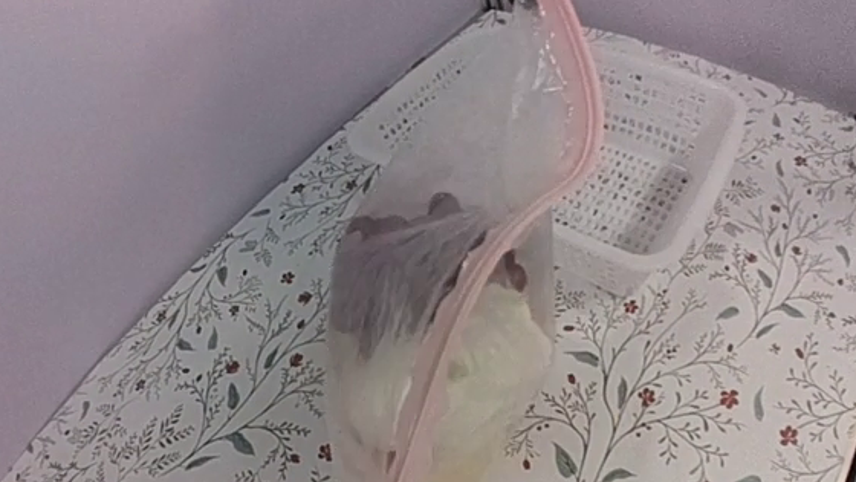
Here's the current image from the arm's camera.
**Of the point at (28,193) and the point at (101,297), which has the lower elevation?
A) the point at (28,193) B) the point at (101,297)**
B

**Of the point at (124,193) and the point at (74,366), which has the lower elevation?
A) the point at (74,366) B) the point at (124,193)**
A

